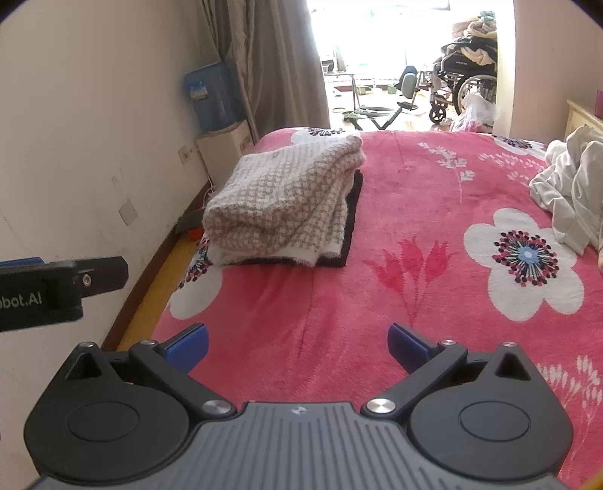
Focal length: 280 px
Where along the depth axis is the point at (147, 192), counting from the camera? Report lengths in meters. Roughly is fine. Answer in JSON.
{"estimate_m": 1.08}

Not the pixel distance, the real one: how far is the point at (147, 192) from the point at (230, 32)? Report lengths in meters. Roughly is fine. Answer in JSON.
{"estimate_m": 0.94}

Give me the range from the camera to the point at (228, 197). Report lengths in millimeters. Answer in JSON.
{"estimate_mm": 389}

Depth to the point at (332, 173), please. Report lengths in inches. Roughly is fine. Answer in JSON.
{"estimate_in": 17}

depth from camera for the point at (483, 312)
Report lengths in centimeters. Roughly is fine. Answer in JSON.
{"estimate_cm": 30}

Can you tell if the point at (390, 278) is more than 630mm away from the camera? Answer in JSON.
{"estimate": false}

